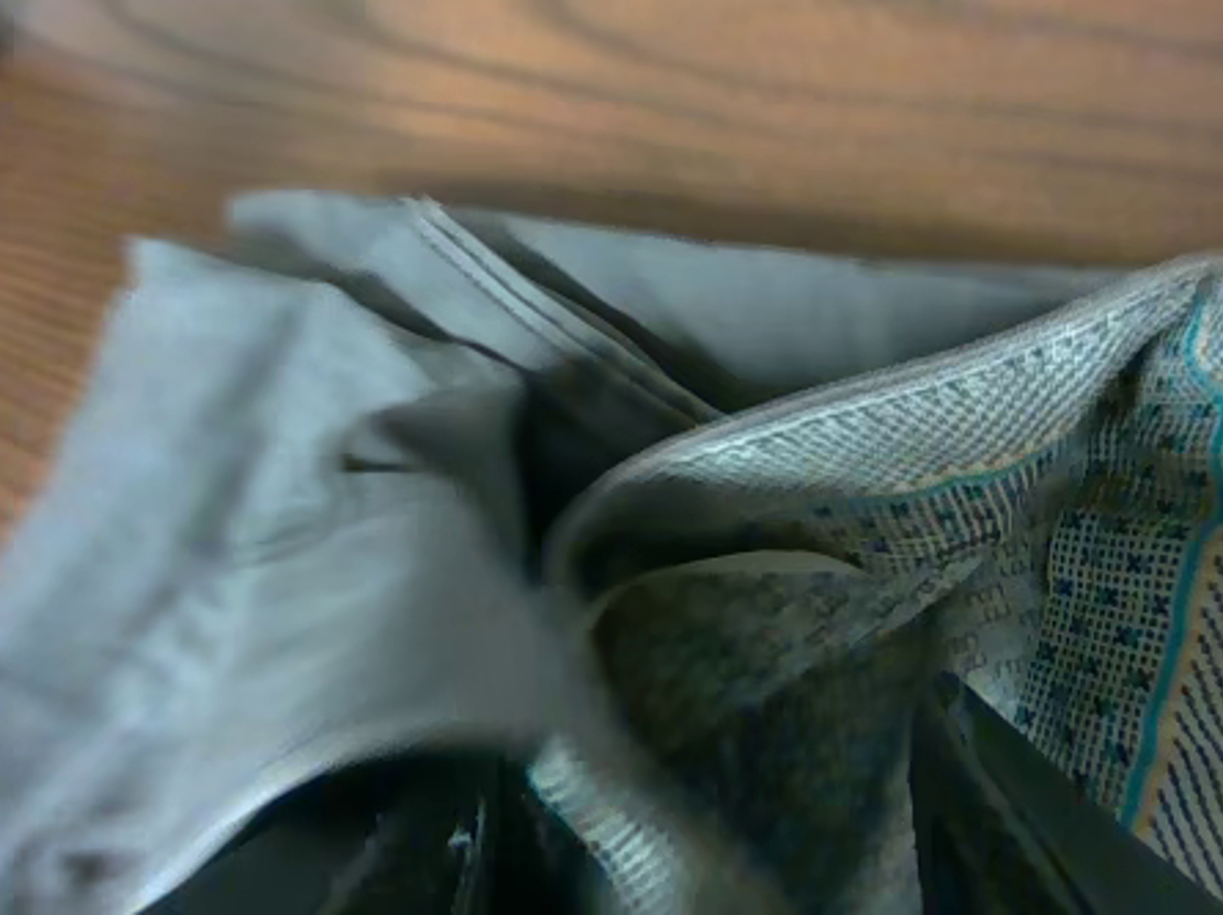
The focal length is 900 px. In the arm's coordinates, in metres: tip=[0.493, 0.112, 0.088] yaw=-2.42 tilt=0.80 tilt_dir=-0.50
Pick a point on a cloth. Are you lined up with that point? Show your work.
Cloth: pixel (817, 542)
Spot straight below the gripper: (835, 728)
Error right in the picture ≈ 0.001 m
Error up in the picture ≈ 0.030 m
Picture right, in the arm's axes = (cos(yaw), sin(yaw)) = (cos(-2.42), sin(-2.42)) = (-0.751, -0.661)
Picture up, in the arm's axes = (-sin(yaw), cos(yaw)) = (0.661, -0.751)
Move = error right * picture right + error up * picture up = 0.001 * (-0.751, -0.661) + 0.030 * (0.661, -0.751) = (0.019, -0.023) m
New position = tip + move = (0.493, 0.112) + (0.019, -0.023) = (0.512, 0.089) m
Distance to move = sqrt(0.019^2 + (-0.023)^2) = 0.030 m
Lined up (within 0.02 m)? 0.030 >= 0.02, so no
